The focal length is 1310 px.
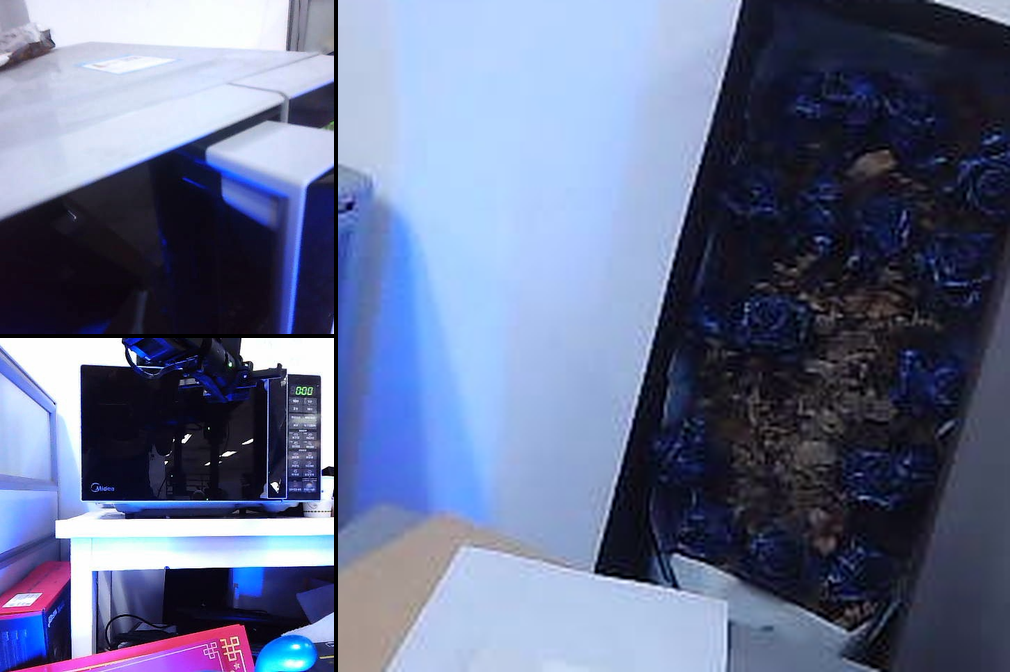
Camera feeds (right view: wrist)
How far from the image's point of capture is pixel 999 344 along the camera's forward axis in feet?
3.051

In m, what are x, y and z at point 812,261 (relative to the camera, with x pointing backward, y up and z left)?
(-0.865, 0.050, -0.092)

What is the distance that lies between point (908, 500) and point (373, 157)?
0.500 m

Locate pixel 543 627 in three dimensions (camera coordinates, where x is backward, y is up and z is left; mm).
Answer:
(-649, -143, 64)

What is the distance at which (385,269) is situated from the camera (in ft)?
3.479

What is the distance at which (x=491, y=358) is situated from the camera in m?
1.050

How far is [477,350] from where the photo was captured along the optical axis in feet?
3.448

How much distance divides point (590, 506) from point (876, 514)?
0.290m

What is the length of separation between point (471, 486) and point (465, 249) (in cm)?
19.8

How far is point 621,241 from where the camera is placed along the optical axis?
992 mm

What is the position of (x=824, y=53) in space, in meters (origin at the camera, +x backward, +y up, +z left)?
(-0.861, 0.187, -0.099)

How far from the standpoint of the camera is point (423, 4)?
3.271 ft

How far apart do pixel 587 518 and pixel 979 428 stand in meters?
0.321

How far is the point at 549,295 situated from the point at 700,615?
0.393 metres

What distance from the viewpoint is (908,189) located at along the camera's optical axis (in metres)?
0.849

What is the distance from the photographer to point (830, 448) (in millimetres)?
855

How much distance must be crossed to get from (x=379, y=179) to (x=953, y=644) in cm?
57.3

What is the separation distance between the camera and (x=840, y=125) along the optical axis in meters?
0.859
